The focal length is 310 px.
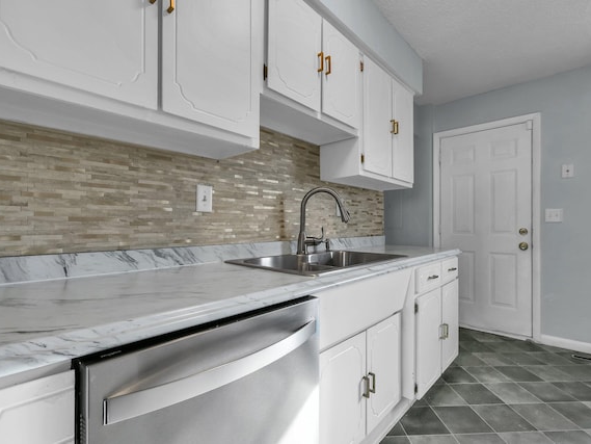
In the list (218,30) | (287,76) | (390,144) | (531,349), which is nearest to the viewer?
(218,30)

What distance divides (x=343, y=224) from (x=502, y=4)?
1668 millimetres

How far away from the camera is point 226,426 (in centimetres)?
72

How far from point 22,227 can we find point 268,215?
101 cm

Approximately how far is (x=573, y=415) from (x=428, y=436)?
867 millimetres

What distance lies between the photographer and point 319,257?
1.80m

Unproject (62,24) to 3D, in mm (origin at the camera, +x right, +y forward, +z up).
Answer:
(-573, 770, 487)

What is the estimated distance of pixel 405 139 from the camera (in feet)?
7.48

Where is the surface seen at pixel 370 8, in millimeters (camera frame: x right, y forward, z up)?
(450, 1814, 1275)

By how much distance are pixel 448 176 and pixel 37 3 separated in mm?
3244

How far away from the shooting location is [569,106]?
2.51 m

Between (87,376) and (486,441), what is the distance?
5.74 feet

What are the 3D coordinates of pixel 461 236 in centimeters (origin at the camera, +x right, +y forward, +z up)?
(168, 303, -15)

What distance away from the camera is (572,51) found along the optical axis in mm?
2242

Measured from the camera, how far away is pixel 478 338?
2.76m

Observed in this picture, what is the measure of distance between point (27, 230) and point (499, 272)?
3352mm

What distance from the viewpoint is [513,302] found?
2.76 meters

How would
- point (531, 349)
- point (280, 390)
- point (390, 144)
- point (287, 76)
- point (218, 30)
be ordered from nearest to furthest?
point (280, 390), point (218, 30), point (287, 76), point (390, 144), point (531, 349)

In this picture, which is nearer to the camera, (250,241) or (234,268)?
(234,268)

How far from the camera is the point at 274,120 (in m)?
1.58

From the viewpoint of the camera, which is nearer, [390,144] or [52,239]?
[52,239]

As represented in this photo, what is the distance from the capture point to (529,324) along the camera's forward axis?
2.67 meters

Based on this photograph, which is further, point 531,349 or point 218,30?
point 531,349
